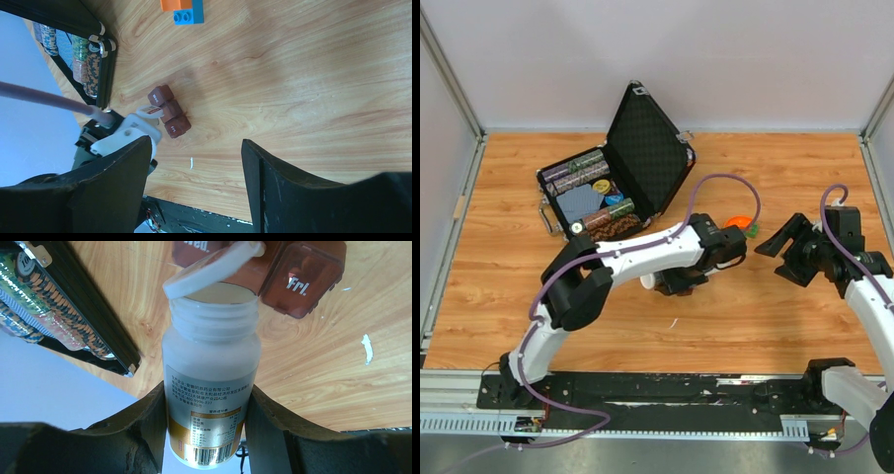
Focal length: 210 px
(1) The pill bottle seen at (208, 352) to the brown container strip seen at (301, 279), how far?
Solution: 6.0 cm
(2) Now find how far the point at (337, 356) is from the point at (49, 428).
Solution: 18.3 cm
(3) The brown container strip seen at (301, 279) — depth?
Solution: 10.3 cm
